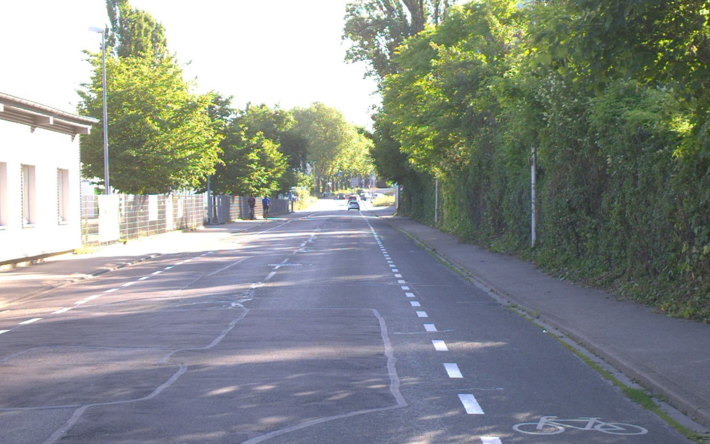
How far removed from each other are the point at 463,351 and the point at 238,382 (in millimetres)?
3378

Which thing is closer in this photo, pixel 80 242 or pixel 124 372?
pixel 124 372

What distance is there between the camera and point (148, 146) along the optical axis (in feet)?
184

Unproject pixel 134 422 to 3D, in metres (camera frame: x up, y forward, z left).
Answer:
(-1.37, 9.92, 1.52)

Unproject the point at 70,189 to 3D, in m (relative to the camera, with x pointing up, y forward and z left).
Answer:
(0.84, 37.64, 7.45)

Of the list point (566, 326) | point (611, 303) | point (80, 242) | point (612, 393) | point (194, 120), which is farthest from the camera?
point (194, 120)

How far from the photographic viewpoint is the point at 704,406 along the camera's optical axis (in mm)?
10477

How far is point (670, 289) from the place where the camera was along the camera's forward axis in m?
19.5

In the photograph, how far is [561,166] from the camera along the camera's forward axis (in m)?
28.7

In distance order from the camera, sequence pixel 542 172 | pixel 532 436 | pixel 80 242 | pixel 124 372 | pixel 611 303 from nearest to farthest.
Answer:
pixel 532 436 < pixel 124 372 < pixel 611 303 < pixel 542 172 < pixel 80 242

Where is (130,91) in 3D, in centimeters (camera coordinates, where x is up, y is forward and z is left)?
(497, 5510, 862)

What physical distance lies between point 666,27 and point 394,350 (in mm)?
5657

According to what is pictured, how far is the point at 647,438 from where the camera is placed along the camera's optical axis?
9.56 meters

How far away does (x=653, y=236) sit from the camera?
838 inches

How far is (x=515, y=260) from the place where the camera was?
3428cm

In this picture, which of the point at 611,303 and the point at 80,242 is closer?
the point at 611,303

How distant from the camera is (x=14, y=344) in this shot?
15821 mm

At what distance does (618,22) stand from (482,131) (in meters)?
26.3

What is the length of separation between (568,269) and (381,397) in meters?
16.8

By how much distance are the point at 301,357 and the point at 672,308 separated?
20.8ft

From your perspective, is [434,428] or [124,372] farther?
[124,372]

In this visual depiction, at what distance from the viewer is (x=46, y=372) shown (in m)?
12.8

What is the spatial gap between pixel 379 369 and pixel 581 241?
587 inches
